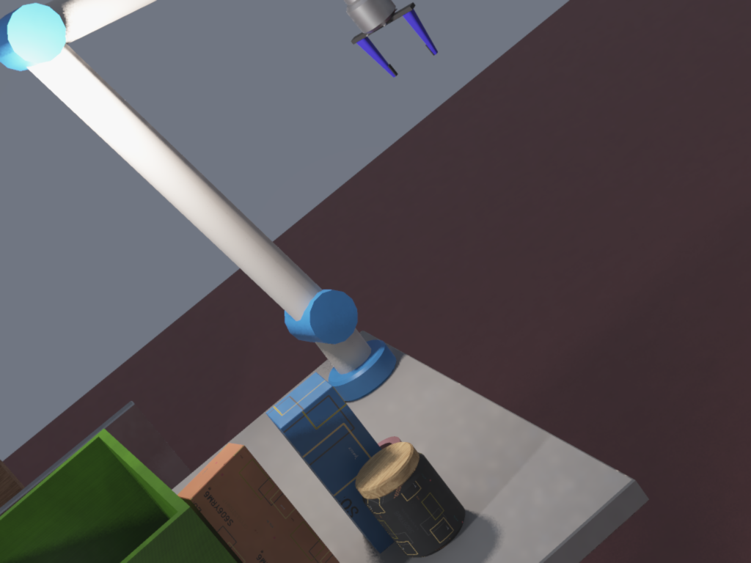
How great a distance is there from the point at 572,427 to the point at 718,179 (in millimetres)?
1003

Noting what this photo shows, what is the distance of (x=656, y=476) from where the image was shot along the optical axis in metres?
3.177

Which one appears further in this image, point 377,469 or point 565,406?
point 565,406

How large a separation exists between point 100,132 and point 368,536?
61.8 cm

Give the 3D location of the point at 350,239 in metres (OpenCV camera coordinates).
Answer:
(-0.092, -0.157, 5.740)

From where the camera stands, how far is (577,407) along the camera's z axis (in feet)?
11.876

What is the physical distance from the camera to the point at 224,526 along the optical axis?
164.2 cm

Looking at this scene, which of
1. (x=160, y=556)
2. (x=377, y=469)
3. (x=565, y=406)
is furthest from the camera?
(x=565, y=406)

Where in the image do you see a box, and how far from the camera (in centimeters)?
(331, 448), 164.4 centimeters

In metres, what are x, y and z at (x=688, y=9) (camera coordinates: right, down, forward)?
(1.125, -0.977, 5.542)

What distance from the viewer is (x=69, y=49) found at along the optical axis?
1.880m

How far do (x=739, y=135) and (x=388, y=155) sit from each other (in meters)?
2.240

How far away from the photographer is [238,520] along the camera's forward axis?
165.1 centimetres

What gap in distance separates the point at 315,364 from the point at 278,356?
0.307m

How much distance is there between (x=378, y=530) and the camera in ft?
5.501

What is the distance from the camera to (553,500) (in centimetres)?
155.5

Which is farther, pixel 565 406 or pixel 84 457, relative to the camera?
pixel 565 406

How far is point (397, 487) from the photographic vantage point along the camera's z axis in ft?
5.191
